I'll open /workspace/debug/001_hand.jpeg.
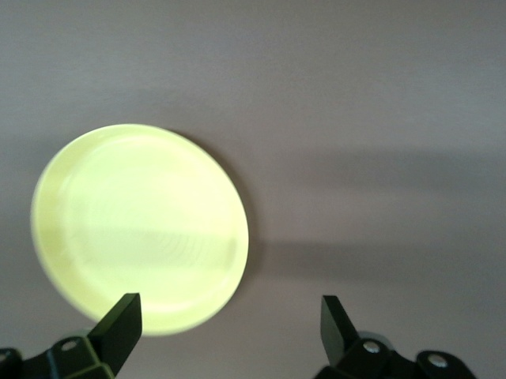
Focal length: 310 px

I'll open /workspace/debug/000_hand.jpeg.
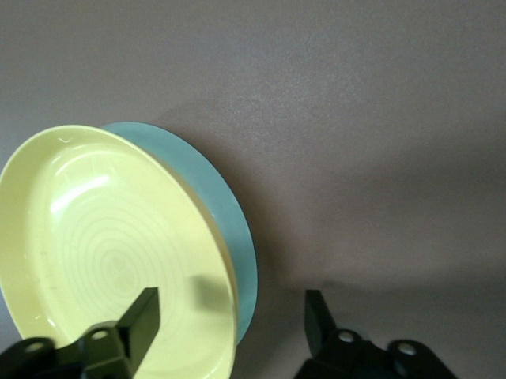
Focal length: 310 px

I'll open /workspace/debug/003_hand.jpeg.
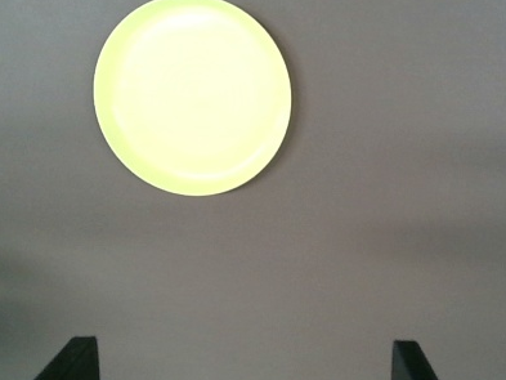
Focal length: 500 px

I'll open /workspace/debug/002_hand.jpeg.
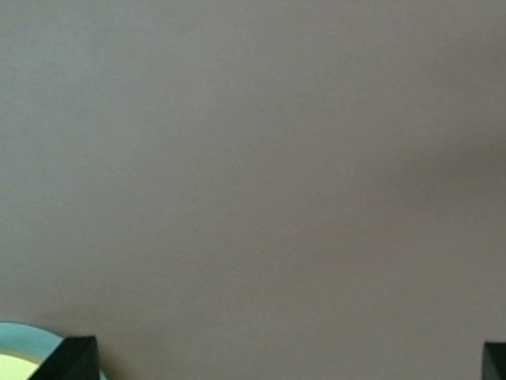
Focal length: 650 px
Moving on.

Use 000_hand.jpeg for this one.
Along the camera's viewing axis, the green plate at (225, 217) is 17.3 cm out.
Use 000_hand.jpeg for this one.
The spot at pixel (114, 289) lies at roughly 20.8 cm from the camera.
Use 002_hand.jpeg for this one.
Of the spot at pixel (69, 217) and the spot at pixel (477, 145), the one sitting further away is the spot at pixel (69, 217).
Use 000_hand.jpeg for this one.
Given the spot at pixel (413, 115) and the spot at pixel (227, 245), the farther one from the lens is the spot at pixel (227, 245).
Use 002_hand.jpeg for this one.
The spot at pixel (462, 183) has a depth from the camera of 48.2 cm.
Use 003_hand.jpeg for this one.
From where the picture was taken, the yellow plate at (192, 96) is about 47.3 cm away.
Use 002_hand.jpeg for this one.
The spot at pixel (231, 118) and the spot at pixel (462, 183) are 18.4 cm apart.
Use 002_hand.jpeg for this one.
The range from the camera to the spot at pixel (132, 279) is 54.9 cm.
